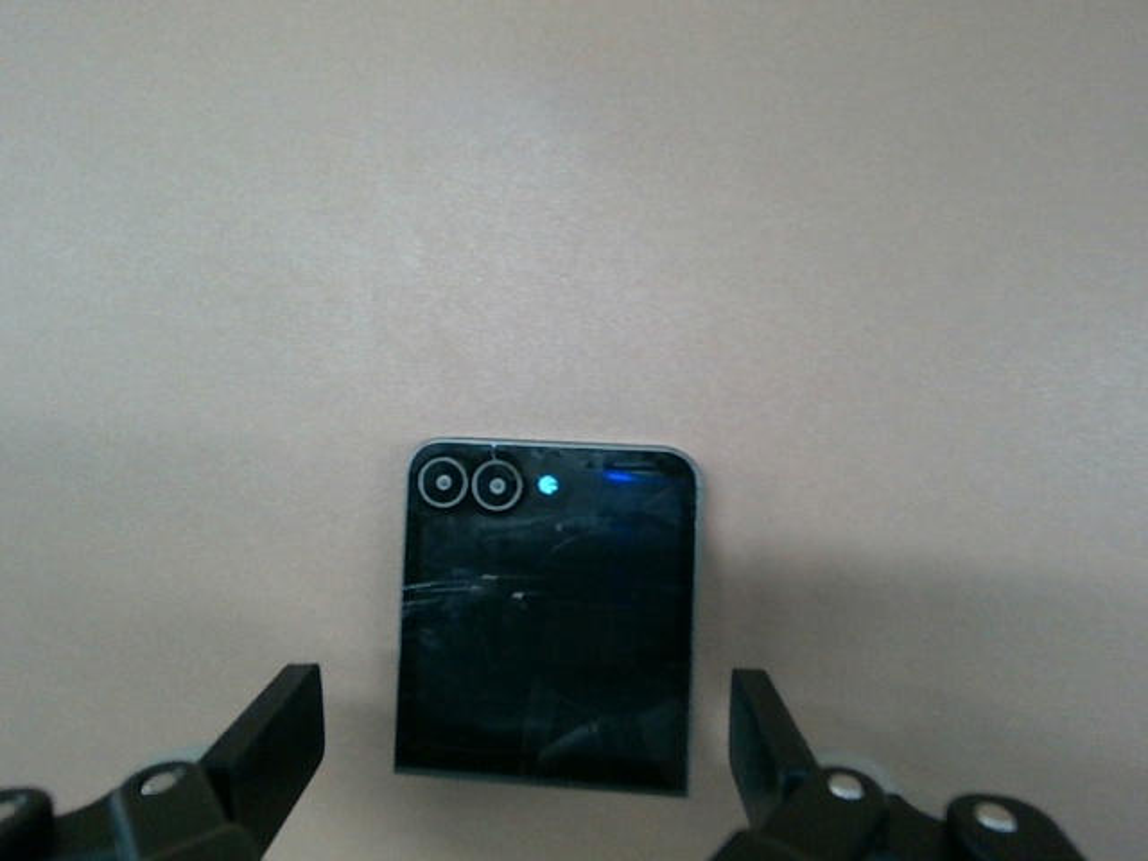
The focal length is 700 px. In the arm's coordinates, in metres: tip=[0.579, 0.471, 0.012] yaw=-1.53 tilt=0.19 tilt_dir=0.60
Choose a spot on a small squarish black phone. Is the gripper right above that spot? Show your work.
Small squarish black phone: pixel (547, 619)
Going straight down, the gripper lands at: (536, 678)
Gap right in the image: about 0.003 m
Gap up in the image: about 0.014 m
Image right, in the arm's axes = (cos(yaw), sin(yaw)) = (cos(-1.53), sin(-1.53)) = (0.041, -0.999)
Image up, in the arm's axes = (-sin(yaw), cos(yaw)) = (0.999, 0.041)
Move = gap right * image right + gap up * image up = 0.003 * (0.041, -0.999) + 0.014 * (0.999, 0.041) = (0.014, -0.002) m
Goal = tip + move = (0.579, 0.471) + (0.014, -0.002) = (0.593, 0.469) m
Length of the move = sqrt(0.014^2 + (-0.002)^2) = 0.014 m
Lined up (within 0.02 m)? 0.014 < 0.02, so yes
